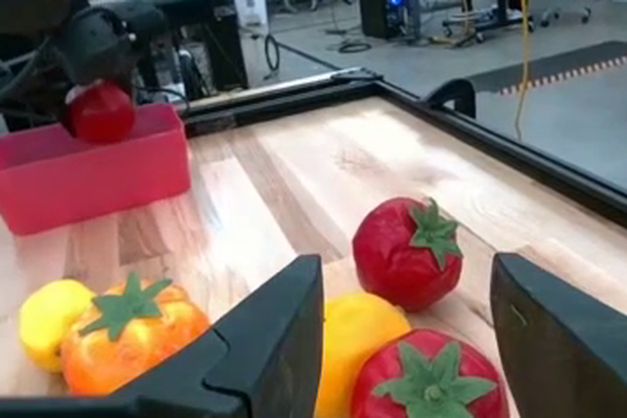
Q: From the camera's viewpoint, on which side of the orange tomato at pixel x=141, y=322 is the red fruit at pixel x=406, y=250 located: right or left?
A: right
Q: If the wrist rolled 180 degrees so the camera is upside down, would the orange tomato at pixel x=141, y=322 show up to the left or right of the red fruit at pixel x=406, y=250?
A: right
